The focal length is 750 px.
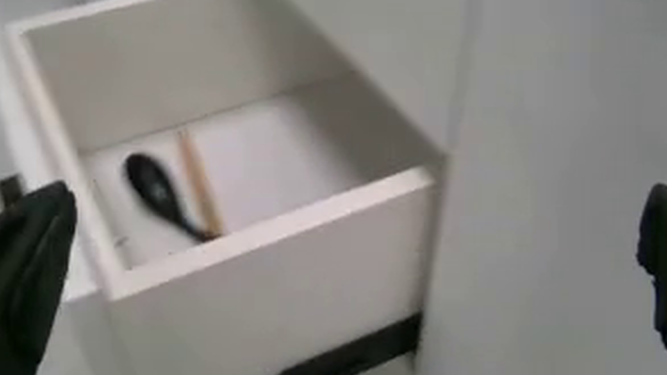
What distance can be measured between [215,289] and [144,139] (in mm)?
333

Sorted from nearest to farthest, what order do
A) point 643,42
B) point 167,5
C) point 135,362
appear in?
point 643,42, point 135,362, point 167,5

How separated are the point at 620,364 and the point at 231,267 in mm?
206

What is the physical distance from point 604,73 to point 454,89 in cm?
11.0

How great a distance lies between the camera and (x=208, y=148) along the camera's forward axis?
0.701 metres

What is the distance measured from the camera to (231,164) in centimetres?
68.3

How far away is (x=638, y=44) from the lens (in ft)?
0.914

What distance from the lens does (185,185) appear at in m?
0.666

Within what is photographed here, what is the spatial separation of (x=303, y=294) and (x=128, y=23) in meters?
0.324

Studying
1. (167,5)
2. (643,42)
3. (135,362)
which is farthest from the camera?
(167,5)

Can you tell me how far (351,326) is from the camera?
0.511 meters

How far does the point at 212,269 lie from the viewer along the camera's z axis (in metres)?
0.406

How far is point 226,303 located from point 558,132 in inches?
8.26

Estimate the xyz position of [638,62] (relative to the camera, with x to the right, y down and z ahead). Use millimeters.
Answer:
(113, -46, 281)

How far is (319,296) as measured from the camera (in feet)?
1.550

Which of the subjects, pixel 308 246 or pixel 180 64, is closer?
pixel 308 246

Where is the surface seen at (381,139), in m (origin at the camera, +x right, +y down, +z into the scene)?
(0.042, -0.044, 0.699)

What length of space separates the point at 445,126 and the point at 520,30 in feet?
0.311

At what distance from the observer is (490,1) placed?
0.347 metres

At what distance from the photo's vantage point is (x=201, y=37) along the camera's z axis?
68.7 cm

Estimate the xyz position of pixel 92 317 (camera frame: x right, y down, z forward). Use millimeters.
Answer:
(-128, 69, 382)

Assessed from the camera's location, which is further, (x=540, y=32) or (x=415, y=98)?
(x=415, y=98)

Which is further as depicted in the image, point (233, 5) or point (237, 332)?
point (233, 5)
